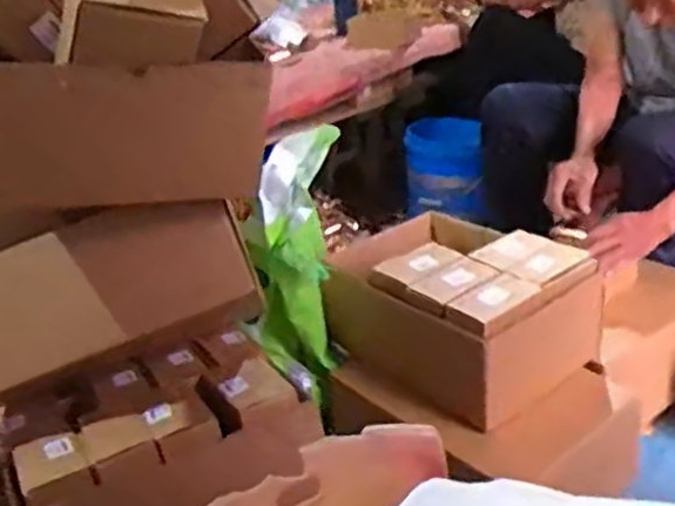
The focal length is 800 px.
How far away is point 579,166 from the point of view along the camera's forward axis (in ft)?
4.71

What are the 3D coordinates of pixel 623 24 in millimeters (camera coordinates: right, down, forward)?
(521, -417, 1489)

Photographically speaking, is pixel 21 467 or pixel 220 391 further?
pixel 220 391

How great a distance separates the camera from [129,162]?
107.3 centimetres

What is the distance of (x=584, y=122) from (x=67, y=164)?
37.22 inches

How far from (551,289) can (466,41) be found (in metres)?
1.12

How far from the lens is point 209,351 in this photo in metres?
1.10

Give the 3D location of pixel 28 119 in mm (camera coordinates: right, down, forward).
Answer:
(-351, -152, 898)

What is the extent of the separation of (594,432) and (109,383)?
65.7 centimetres

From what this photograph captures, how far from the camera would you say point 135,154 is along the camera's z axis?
1.06 meters

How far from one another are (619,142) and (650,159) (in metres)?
0.07

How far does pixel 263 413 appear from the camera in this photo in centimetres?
93.4

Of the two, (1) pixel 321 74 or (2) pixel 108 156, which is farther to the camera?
(1) pixel 321 74

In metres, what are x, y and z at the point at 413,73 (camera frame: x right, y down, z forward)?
(0.195, -0.460, 2.070)

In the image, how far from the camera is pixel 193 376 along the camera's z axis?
1056mm

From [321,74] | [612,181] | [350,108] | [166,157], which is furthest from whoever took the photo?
[350,108]

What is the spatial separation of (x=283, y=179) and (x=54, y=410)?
0.47 meters

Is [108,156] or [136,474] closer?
[136,474]

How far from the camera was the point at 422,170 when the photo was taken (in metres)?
1.99

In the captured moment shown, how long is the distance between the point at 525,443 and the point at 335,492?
18.11 inches

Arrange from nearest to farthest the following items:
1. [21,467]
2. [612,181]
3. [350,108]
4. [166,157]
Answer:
1. [21,467]
2. [166,157]
3. [612,181]
4. [350,108]

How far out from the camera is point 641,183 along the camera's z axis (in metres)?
1.45

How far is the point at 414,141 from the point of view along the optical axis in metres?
1.98
